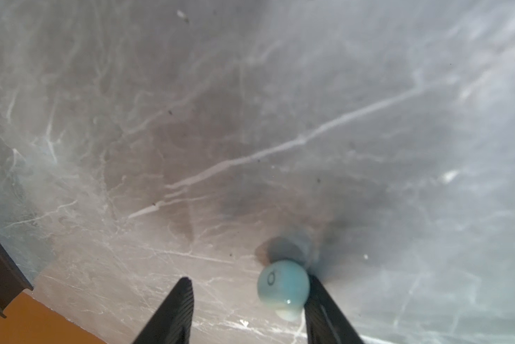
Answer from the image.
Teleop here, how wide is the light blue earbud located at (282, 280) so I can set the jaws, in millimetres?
about 19 millimetres
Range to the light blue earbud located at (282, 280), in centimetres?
about 8.5 centimetres
